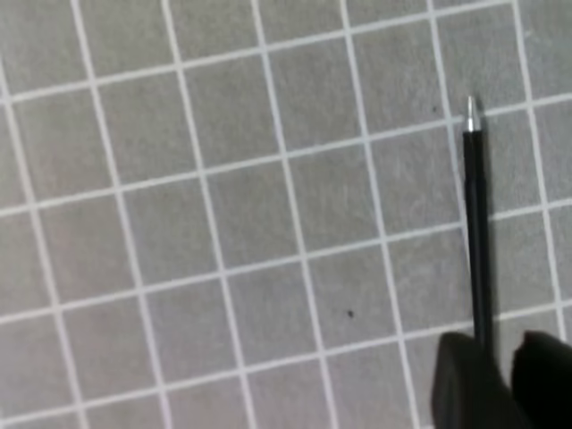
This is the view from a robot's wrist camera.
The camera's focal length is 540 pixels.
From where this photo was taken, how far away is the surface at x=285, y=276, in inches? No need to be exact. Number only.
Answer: 10
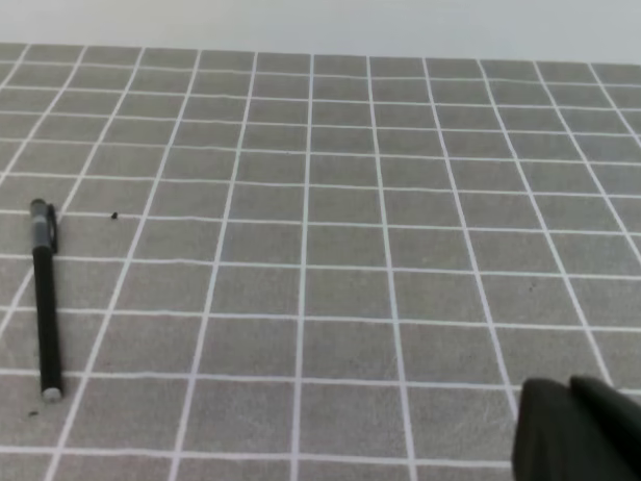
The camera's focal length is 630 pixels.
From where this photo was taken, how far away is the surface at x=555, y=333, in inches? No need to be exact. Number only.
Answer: 14
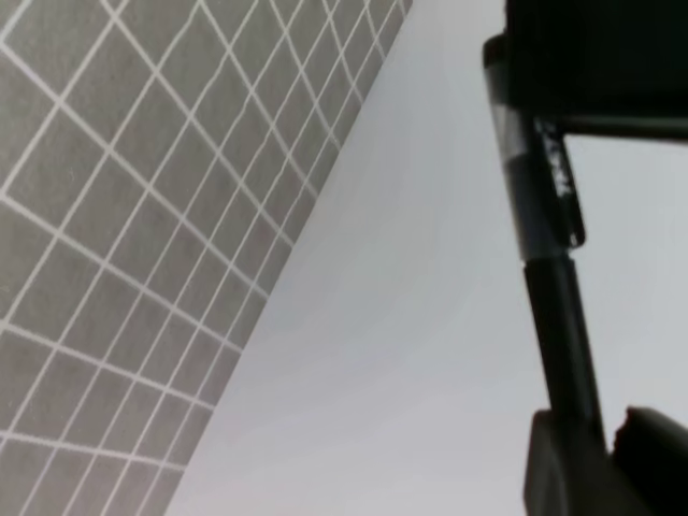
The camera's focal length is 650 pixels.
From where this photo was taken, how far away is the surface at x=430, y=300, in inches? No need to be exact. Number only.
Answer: 21
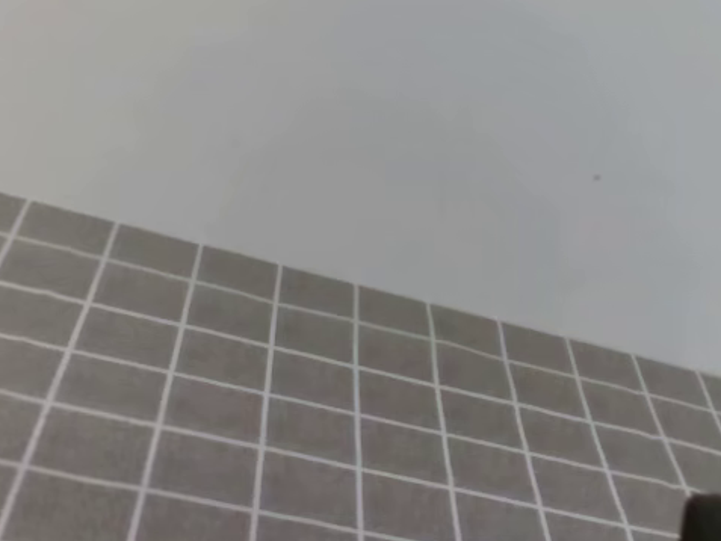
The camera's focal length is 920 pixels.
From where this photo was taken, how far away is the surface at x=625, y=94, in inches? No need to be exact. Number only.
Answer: 21
